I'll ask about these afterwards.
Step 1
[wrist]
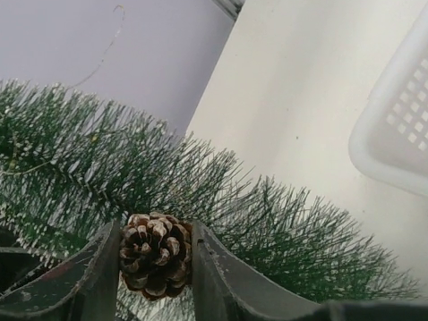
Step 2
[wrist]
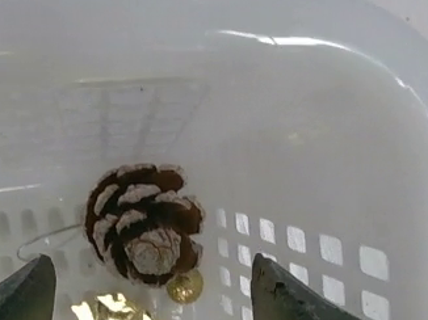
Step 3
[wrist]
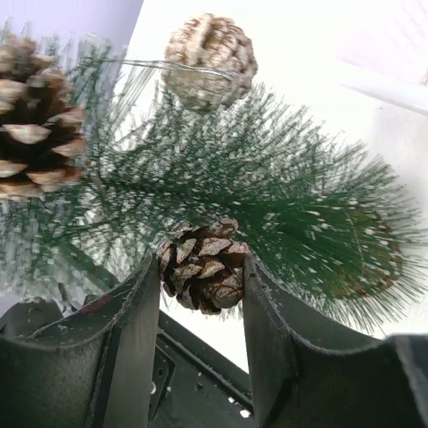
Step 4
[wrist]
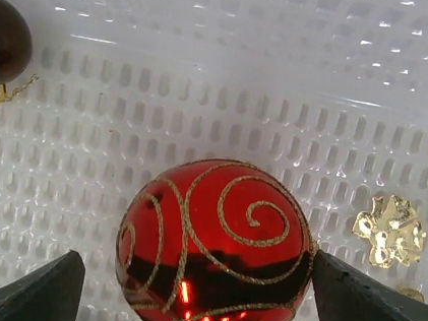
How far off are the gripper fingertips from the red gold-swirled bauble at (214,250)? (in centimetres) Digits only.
3.0
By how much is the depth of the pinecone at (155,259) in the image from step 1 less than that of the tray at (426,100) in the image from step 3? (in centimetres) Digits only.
3.7
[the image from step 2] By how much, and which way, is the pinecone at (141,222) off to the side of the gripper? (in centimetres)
left 0.4
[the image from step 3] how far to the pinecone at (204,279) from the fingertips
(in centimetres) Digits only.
1.6
